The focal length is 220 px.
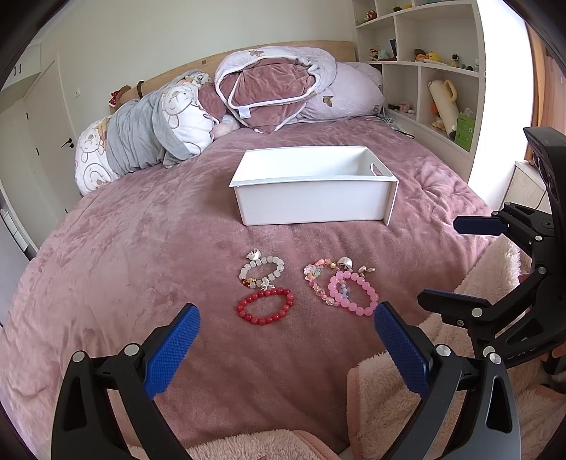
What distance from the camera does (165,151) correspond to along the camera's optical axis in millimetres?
833

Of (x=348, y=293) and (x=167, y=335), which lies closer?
(x=167, y=335)

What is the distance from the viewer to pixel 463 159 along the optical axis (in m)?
0.527

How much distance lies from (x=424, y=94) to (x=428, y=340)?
103.9cm

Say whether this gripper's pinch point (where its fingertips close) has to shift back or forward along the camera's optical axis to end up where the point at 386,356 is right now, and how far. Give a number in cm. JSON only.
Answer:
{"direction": "forward", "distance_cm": 6.4}

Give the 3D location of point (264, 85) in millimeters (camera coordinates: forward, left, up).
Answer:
(775, 94, 708)

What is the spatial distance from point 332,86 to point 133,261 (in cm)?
110.2

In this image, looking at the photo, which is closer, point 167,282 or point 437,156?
point 167,282

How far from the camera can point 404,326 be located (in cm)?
8.3

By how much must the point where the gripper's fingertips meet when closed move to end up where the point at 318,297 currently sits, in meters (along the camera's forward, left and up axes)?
(0.167, -0.046, -0.039)

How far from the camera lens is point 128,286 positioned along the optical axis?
0.980 feet

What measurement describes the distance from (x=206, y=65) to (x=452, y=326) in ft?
5.630

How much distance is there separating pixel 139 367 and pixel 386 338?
0.360 feet

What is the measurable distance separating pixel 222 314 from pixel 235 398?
116 mm

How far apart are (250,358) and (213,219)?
27.8cm

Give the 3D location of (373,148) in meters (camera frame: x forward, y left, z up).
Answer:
(0.670, -0.310, 0.337)

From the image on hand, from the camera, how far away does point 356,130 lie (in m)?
0.821

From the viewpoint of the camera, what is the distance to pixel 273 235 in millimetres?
394

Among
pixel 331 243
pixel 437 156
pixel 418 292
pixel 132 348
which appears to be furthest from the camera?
pixel 437 156

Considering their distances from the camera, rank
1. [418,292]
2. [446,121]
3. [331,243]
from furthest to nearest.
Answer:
[446,121]
[331,243]
[418,292]

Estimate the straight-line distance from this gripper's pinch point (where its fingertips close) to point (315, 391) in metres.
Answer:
0.155

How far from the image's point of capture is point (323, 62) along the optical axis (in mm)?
817

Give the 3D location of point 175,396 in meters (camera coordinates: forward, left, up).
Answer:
(0.173, 0.121, -0.167)

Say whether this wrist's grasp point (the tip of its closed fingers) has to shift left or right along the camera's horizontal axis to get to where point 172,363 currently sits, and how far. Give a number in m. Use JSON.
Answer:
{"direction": "left", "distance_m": 0.048}

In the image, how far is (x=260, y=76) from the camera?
769 mm

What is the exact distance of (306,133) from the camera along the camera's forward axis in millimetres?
861

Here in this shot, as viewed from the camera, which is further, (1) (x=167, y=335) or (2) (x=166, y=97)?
(2) (x=166, y=97)
